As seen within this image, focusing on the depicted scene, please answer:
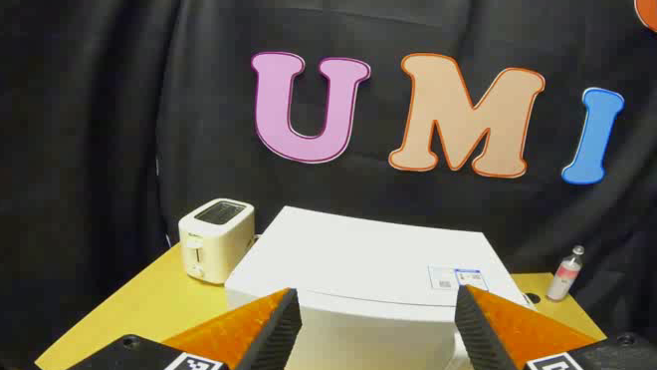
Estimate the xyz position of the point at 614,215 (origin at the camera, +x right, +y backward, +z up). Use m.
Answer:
(0.836, -0.662, -0.140)

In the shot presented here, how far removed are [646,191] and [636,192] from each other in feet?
0.148

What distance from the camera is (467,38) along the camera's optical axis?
0.651m

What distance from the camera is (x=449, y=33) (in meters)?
0.658

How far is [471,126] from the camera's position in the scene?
0.695 m

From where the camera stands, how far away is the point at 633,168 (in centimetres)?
59.7

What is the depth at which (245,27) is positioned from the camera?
0.773m

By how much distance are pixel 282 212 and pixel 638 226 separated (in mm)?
1055

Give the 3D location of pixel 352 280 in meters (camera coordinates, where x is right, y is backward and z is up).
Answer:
(0.029, -0.409, -0.146)

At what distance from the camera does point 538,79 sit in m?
0.618

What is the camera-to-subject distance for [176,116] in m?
0.861

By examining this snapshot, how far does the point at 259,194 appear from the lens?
0.900 metres

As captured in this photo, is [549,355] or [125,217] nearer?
[549,355]

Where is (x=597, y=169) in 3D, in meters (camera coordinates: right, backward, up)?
(0.719, -0.634, 0.025)

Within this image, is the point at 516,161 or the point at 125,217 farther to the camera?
the point at 125,217

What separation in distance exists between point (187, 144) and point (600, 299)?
1474 mm

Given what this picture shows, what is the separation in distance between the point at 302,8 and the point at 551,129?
2.479 feet

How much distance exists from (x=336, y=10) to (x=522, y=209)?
0.775 meters

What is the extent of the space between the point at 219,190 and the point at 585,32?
3.891 feet

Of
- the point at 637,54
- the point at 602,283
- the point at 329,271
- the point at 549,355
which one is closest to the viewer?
the point at 549,355

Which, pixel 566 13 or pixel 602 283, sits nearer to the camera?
pixel 566 13

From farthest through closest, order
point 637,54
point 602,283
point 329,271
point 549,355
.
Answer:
point 602,283
point 637,54
point 329,271
point 549,355

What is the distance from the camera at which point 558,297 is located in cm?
62.1
